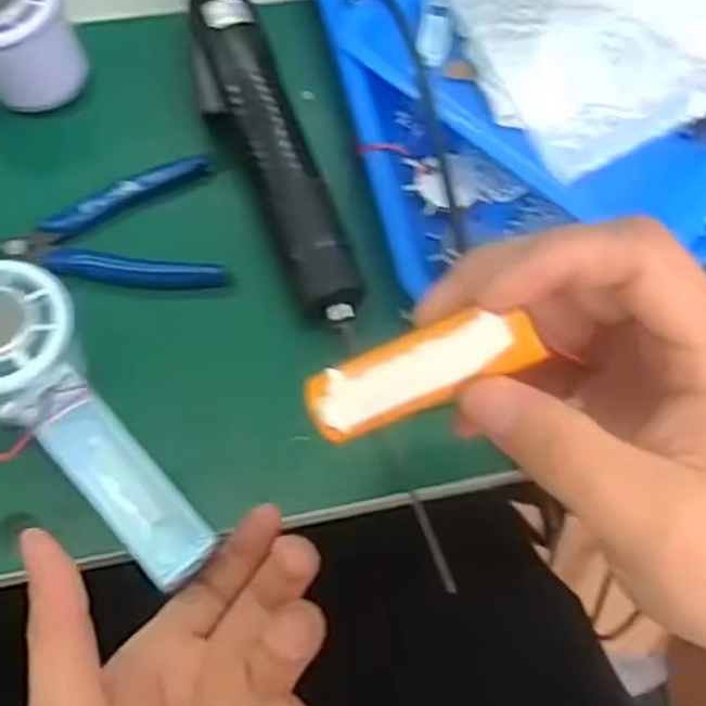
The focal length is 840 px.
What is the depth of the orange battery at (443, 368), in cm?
24.8
